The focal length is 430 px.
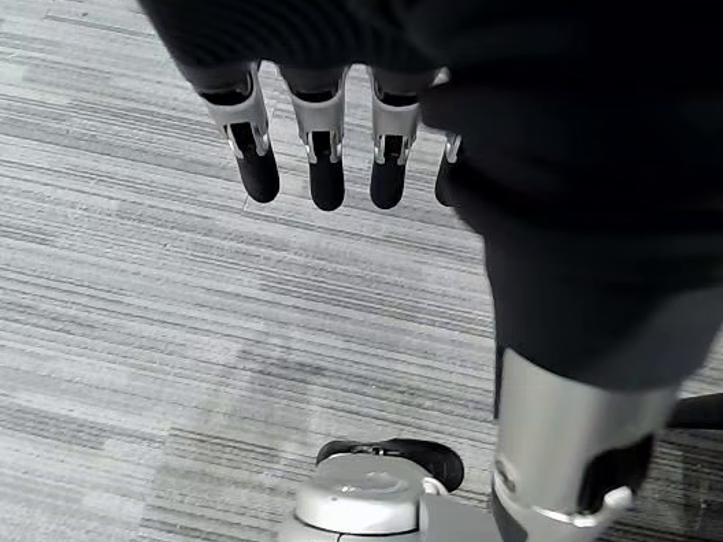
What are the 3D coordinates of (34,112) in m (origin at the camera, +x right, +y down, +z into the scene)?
(-0.518, -0.250, 0.722)

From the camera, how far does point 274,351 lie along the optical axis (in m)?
0.588

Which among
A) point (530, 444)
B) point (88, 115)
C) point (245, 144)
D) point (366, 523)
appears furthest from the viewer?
point (88, 115)

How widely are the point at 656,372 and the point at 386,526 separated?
0.210 metres

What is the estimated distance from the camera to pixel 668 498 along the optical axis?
1.691ft

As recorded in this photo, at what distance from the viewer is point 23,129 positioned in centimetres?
71.2

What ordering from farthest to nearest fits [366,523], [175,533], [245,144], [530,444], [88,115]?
1. [88,115]
2. [175,533]
3. [366,523]
4. [245,144]
5. [530,444]

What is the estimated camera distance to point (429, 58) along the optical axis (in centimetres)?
6.3

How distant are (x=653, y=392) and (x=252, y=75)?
4.96 inches

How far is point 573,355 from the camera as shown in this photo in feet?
0.212

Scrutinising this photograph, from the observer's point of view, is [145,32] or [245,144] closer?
[245,144]

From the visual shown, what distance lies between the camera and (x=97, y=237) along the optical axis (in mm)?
647

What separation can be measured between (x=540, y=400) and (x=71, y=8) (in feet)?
3.335

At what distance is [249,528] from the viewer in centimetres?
50.9

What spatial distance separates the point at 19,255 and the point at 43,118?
233 mm

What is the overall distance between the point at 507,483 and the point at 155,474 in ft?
1.861

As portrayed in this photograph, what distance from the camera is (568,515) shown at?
0.274 ft

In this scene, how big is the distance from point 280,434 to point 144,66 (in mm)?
637

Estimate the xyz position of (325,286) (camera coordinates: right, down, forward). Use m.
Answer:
(-0.052, 0.023, 0.619)

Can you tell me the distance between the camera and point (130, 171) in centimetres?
68.3

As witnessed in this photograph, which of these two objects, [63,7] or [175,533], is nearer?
[175,533]

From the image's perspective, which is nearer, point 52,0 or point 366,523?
point 366,523

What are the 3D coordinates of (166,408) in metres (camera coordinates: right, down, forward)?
(-0.252, 0.179, 0.562)
